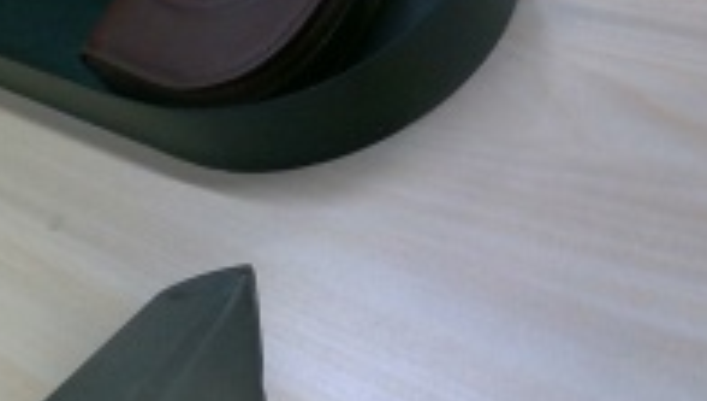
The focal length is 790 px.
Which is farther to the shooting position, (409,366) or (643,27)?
(643,27)

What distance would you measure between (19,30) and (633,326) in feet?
0.903

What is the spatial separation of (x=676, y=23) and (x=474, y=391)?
0.127 metres

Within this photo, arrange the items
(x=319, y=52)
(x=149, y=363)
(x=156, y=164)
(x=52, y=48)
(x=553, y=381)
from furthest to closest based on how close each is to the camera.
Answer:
(x=52, y=48), (x=156, y=164), (x=319, y=52), (x=553, y=381), (x=149, y=363)

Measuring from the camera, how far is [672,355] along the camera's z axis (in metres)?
0.171

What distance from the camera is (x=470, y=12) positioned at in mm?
232

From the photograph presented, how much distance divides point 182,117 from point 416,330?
9.4 cm

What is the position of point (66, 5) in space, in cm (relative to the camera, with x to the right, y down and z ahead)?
(-11.3, -7.7, 34.3)

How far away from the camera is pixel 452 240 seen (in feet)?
0.693

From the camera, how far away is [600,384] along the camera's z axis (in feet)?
0.568

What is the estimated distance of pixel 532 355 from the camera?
0.184m

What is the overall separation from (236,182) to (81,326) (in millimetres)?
62

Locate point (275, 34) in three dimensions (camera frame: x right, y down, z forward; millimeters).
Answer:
(-21, -48, 240)

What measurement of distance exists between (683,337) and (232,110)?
134mm

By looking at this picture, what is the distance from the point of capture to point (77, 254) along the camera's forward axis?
0.258 m

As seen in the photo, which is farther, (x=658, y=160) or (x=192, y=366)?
(x=658, y=160)

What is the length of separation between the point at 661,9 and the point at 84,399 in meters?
0.212

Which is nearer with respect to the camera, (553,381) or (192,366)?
(192,366)

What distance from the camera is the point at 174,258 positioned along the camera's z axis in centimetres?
24.2

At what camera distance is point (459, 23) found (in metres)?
0.230

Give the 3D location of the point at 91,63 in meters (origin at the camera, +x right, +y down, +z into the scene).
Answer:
(-0.082, -0.043, 0.272)

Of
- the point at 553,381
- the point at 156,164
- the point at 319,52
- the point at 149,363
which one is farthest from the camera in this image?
the point at 156,164

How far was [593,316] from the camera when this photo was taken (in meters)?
0.184
